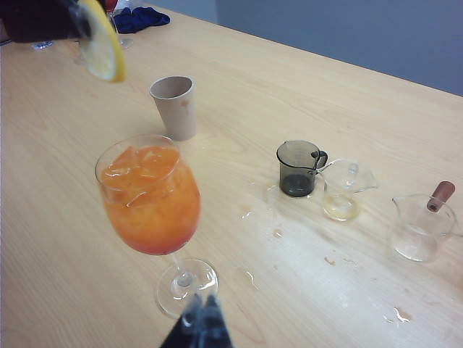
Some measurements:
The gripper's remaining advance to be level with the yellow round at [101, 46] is 15.5 cm.
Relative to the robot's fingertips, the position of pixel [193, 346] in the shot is lower.
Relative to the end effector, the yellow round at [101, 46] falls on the left.
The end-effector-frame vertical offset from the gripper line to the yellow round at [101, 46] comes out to 4.1 cm up.
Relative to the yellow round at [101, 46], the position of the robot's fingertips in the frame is lower.
